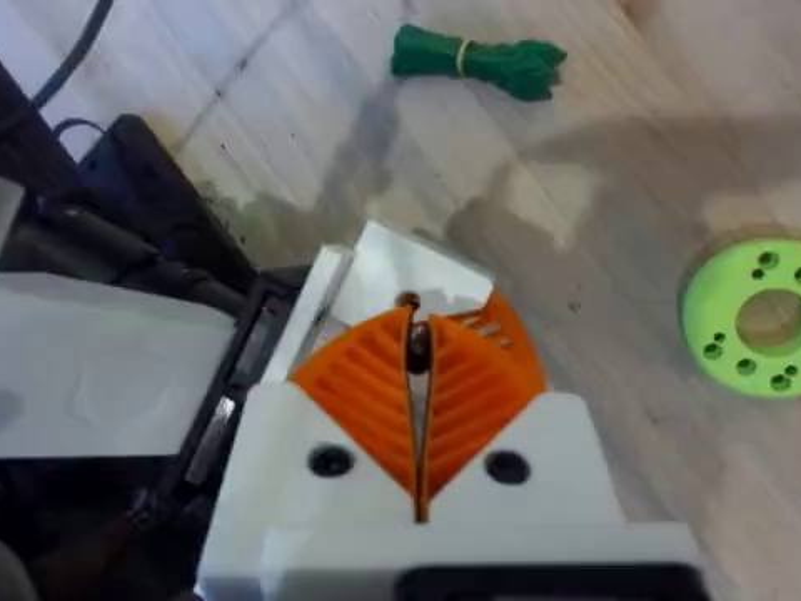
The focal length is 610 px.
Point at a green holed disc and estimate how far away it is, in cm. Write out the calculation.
Position in the image: (781, 369)
Edges: (775, 239), (775, 396)
Apparent size = 396 - 239 = 157 px
Actual size ≈ 9.1 cm
Distance = focal length * actual size / apparent size = 610 * 9.1 / 157 = 35.4 cm
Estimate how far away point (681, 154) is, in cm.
34.2
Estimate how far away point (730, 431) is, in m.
0.375
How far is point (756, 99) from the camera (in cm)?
32.6
